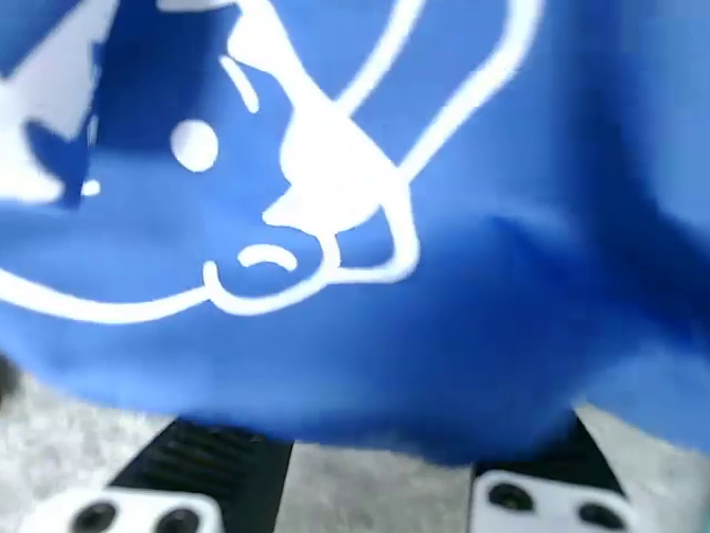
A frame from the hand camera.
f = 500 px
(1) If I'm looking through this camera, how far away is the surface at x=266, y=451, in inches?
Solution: 3.7 inches.
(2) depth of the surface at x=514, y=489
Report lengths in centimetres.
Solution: 7.5 centimetres.
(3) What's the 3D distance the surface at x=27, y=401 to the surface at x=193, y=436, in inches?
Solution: 2.7 inches.
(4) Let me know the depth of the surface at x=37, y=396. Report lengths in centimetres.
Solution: 13.1 centimetres.
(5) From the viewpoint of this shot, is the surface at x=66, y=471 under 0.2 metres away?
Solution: Yes.
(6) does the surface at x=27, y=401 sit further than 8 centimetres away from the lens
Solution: Yes.
